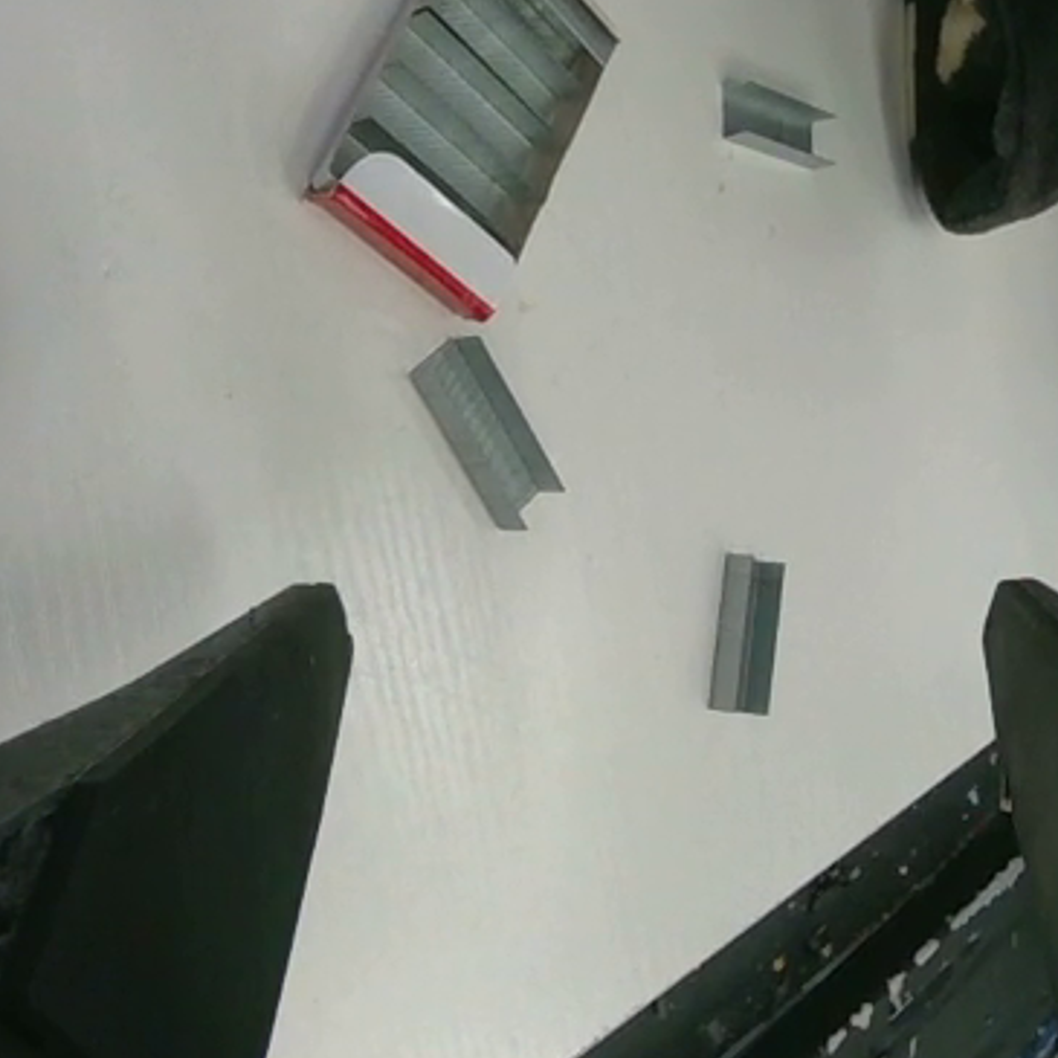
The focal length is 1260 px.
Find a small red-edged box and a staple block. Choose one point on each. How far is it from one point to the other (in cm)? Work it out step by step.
Small red-edged box: at (468, 105), depth ~ 22.7 cm
Staple block: at (459, 386), depth ~ 23.2 cm
Difference in the image plane ~ 5.1 cm
Depth difference = 23.2 - 22.7 = 0.5 cm
Total distance = sqrt(difference in the image plane**2 + depth difference**2) = sqrt(5.1**2 + 0.5**2) = 5.1 cm
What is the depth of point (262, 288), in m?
0.20
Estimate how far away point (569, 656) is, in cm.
25.4
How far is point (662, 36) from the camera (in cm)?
27.9
